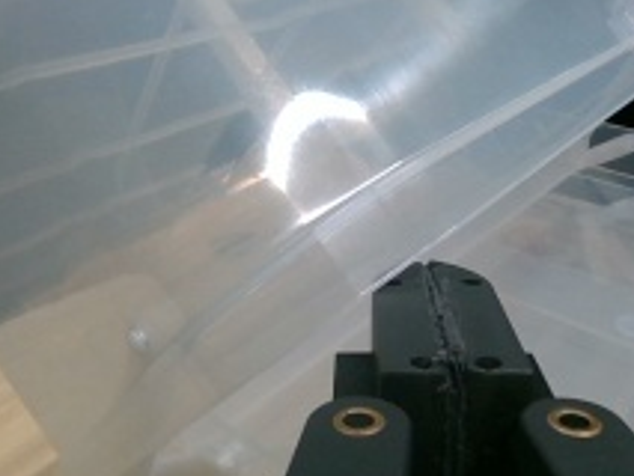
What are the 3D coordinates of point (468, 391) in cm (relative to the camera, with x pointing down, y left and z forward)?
(1.9, -1.9, 7.9)

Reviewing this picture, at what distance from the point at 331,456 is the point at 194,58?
0.282 feet

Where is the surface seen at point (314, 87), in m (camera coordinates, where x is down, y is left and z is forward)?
(-0.027, 0.000, 0.121)

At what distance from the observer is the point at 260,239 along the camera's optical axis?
0.376ft

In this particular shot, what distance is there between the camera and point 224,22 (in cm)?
12.3

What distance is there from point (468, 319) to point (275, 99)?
0.178 ft

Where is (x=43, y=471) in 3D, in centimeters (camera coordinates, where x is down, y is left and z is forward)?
(13.3, 15.5, 37.2)

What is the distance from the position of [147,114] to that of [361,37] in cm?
4.6

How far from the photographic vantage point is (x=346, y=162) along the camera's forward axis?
11.5 centimetres

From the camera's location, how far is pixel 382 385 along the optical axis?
81 mm

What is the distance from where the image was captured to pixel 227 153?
0.399 feet

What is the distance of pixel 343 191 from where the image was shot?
0.363 feet

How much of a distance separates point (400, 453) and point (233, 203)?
0.07 m

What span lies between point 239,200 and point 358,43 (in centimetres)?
4.0

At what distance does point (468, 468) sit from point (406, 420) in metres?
0.01

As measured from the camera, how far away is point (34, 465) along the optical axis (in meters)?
0.38

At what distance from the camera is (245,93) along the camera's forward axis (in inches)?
4.75

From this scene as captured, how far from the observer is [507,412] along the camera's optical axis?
78 mm
